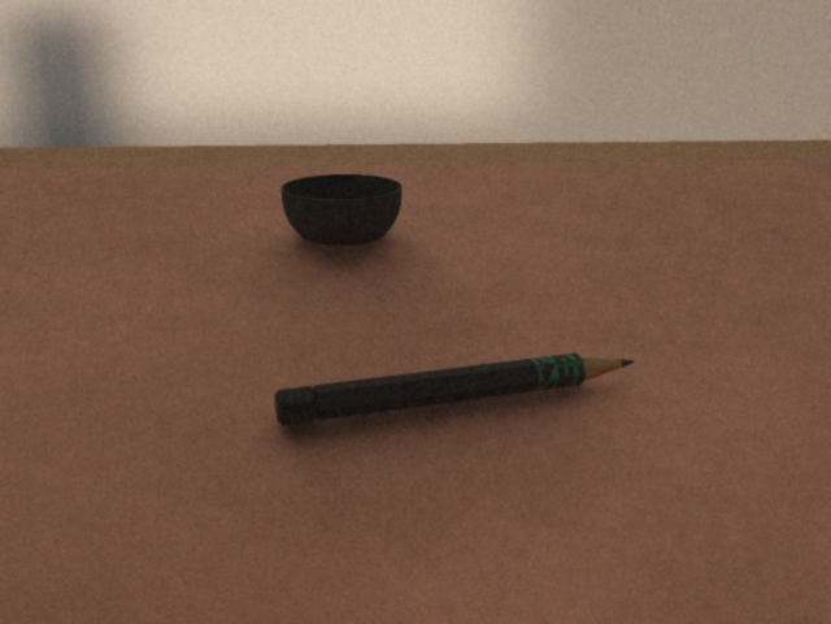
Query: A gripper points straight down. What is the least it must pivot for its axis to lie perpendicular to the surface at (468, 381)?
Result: ~60 deg
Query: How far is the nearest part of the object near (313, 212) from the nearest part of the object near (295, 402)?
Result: ~0.149 meters
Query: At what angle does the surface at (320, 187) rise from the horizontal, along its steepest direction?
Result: ~85 deg
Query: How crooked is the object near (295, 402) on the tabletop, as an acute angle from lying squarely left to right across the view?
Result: ~17 deg
